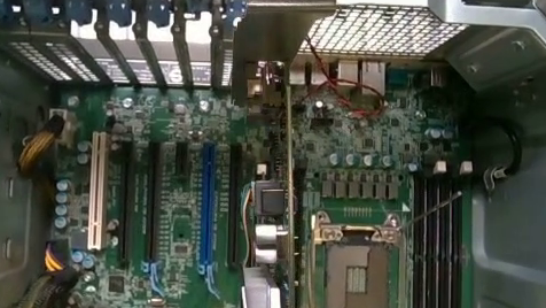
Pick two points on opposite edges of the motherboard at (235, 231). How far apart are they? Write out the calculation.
True size ≈ 32.0 cm
Edges: (52, 231), (468, 231)
Size in the image = 468 − 52 = 416 px
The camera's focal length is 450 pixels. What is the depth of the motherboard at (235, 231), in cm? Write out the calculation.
Distance = focal length × true size / size in the image = 450 × 32.0 / 416 = 34.6 cm
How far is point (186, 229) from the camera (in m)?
0.344
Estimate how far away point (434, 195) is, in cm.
34.9
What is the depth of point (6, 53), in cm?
26.9
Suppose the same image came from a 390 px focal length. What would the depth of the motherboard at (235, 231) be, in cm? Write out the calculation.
Distance = focal length × true size / size in the image = 390 × 32.0 / 416 = 30.0 cm
